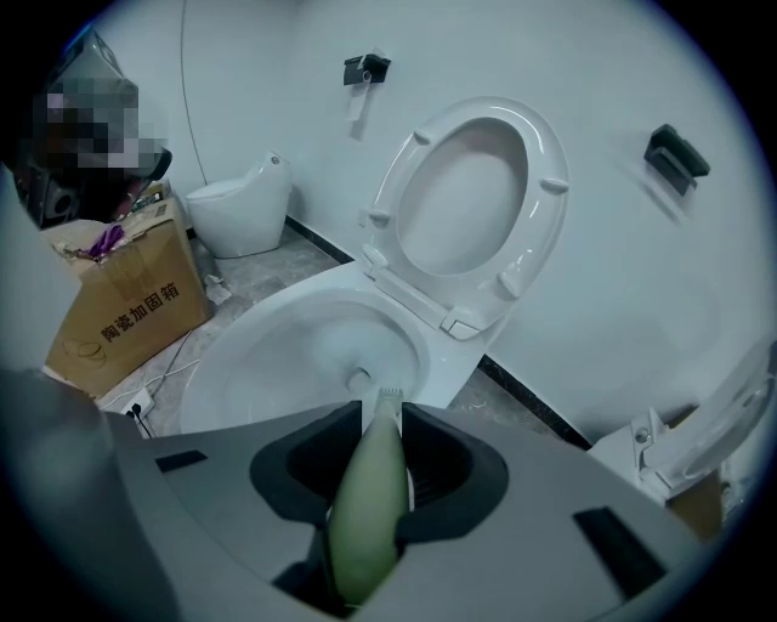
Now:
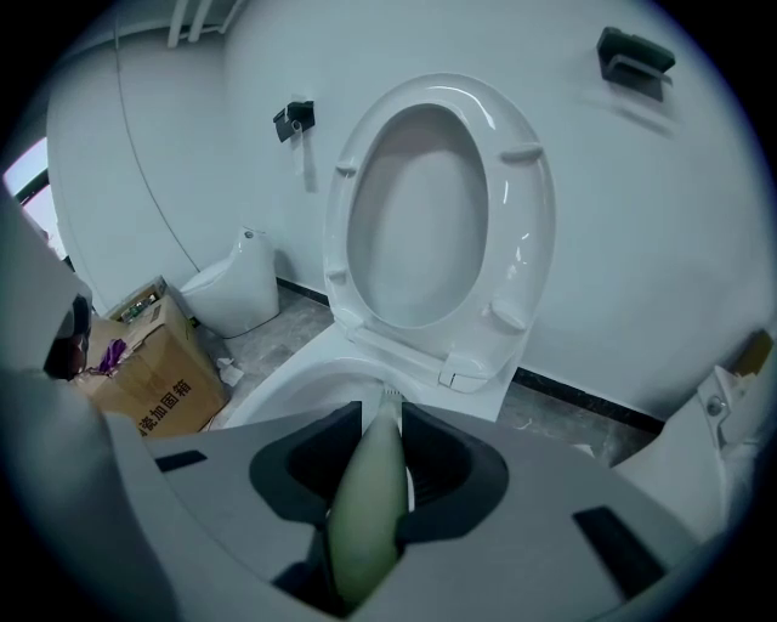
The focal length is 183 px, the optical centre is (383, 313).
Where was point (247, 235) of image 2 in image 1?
[273, 160]
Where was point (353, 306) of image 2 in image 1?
[384, 249]
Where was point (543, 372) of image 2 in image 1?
[505, 365]
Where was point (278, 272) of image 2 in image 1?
[289, 208]
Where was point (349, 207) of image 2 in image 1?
[415, 167]
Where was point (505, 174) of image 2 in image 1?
[539, 195]
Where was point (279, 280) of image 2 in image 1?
[287, 215]
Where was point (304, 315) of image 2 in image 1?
[302, 256]
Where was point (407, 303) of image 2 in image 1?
[430, 260]
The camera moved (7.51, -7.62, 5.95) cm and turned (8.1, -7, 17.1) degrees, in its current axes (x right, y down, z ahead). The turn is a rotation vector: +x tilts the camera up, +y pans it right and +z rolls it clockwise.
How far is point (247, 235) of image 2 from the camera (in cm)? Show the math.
Match in image 1: (273, 160)
Lens distortion: too large to triangulate
Depth by eye ≈ 87.4 cm
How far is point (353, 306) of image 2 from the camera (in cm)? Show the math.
Match in image 1: (384, 249)
Lens distortion: small
With the camera's turn undone = (384, 249) rotated by (-8.1, 7, -17.1) degrees = (391, 276)
Parallax in x = 391 − 353 = 38 px
Pixels from centre = 391 − 383 = 8 px
Depth = (focal length × move right − pixels from centre × move ahead) ÷ parallax = (183 × 7.51 − 8 × 5.95) ÷ 38 = (1374.33 − 47.6) ÷ 38 = 1326.73 ÷ 38 = 34.9 cm
